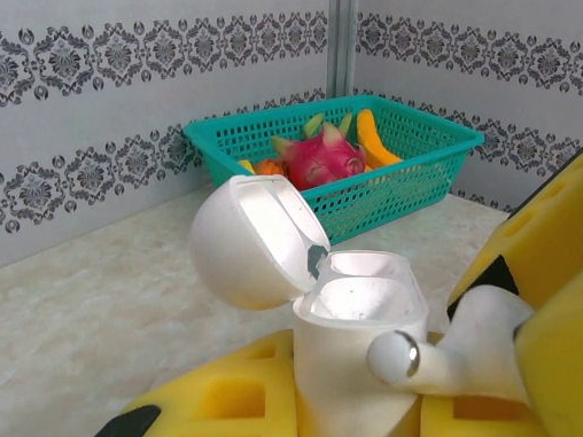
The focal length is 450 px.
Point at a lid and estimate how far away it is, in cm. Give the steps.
Pixel: (261, 243)
Edge pixels: (215, 190), (295, 297)
Apparent span = √((295 − 215)² + (297 − 190)²) = 134 px
Actual span ≈ 1.9 cm
Depth = focal length × actual span ÷ apparent span = 450 × 1.9 ÷ 134 = 6.4 cm
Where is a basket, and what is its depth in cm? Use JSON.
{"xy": [424, 156], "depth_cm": 55.7}
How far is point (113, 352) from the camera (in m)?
0.388
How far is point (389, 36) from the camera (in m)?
0.766
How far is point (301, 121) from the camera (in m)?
0.714
